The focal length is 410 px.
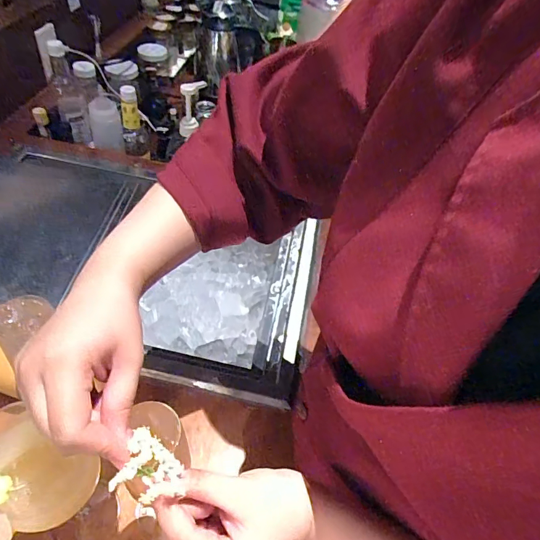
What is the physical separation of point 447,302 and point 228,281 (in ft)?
2.008

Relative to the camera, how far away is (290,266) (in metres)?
0.748

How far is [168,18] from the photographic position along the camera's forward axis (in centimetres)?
148.7

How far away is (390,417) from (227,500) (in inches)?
4.80

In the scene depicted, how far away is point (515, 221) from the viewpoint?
7.02 inches

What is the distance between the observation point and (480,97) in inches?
8.67

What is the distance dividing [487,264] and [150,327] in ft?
1.883

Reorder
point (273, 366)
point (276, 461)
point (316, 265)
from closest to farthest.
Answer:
point (276, 461), point (273, 366), point (316, 265)

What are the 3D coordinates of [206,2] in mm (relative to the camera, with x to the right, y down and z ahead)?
(-220, -909, 1452)

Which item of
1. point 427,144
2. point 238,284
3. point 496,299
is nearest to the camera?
point 496,299

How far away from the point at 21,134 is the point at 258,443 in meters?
0.800

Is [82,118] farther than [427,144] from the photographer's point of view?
Yes

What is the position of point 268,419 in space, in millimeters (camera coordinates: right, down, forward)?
(-2, 197, 525)

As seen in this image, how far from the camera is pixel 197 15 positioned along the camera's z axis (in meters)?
1.604

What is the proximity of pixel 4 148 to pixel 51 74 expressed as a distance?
0.226m

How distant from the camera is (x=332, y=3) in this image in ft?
4.938

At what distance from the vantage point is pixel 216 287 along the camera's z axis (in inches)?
29.91

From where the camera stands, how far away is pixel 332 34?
287 mm

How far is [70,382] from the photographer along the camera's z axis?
0.713 ft

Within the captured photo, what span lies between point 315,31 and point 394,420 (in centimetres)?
208.1

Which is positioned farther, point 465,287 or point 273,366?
point 273,366

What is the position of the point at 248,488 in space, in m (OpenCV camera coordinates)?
(-0.015, 0.148, 0.266)

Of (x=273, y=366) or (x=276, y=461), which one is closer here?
(x=276, y=461)
